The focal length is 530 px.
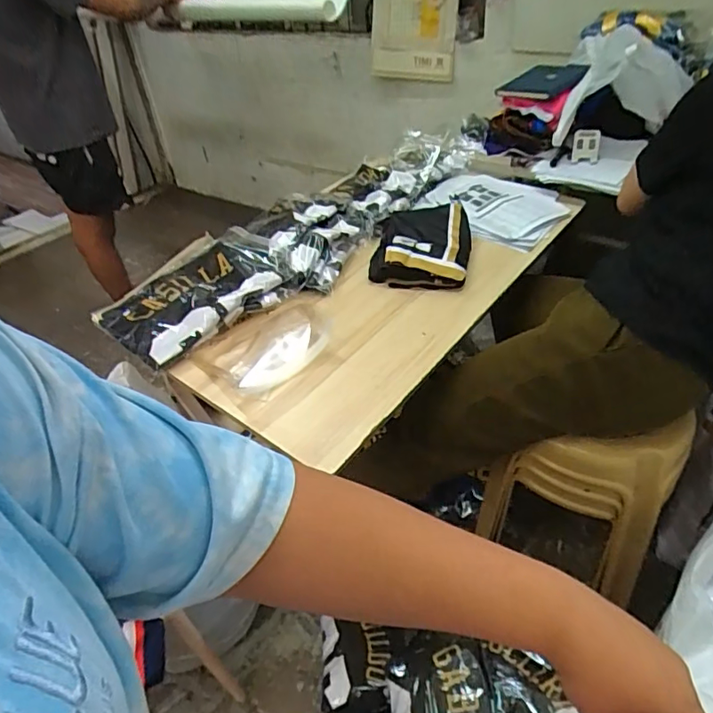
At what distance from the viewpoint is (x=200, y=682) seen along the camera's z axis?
3.738 feet

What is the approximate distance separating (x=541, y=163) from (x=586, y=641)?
1245mm

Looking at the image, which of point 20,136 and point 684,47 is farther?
point 20,136

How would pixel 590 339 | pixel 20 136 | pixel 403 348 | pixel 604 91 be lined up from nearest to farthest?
pixel 590 339 → pixel 403 348 → pixel 604 91 → pixel 20 136

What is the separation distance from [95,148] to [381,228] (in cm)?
108.9

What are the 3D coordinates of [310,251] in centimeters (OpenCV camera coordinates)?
(-9.3, -21.3, 107.1)

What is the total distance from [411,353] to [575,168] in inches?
29.06

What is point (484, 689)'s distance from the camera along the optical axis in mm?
921

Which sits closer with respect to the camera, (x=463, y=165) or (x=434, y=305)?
(x=434, y=305)

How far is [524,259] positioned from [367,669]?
2.918ft

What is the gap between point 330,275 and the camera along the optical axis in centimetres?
107.8

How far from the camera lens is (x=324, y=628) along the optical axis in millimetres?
1151

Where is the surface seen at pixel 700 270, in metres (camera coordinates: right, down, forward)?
(0.520, -0.129, 0.798)

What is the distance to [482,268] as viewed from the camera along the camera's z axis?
1095 millimetres

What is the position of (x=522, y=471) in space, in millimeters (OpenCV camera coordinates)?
(317, 220, 1013)

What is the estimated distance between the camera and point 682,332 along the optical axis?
32.36 inches

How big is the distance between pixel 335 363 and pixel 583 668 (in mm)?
656

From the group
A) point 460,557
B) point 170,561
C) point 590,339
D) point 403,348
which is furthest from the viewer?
point 403,348

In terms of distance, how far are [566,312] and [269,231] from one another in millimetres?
600

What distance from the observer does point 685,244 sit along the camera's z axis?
0.82 meters

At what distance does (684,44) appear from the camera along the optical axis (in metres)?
1.30

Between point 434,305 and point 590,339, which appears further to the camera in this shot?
point 434,305

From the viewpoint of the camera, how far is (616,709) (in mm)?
312
